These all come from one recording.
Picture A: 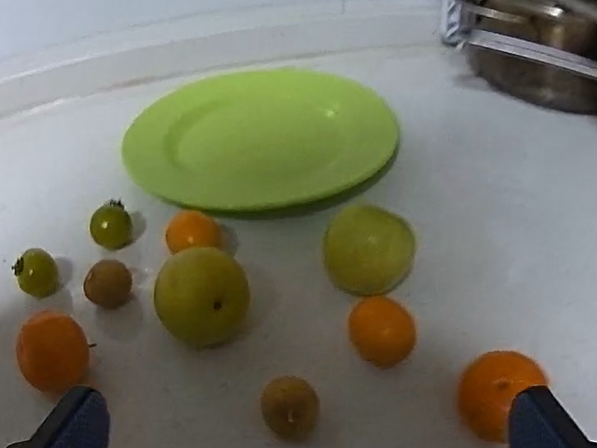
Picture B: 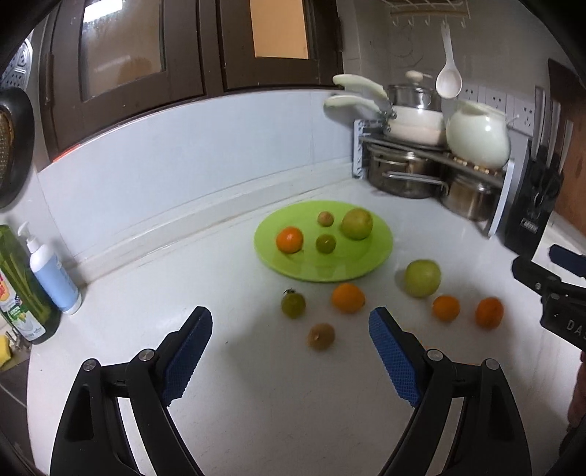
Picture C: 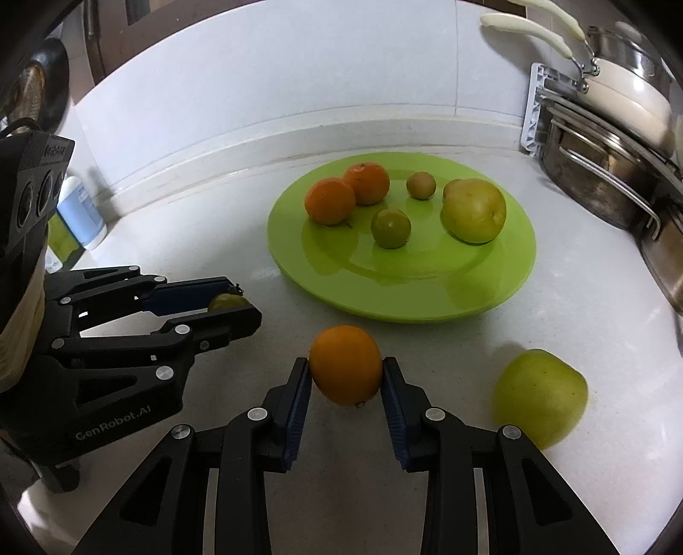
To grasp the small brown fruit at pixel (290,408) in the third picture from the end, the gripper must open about 25mm.
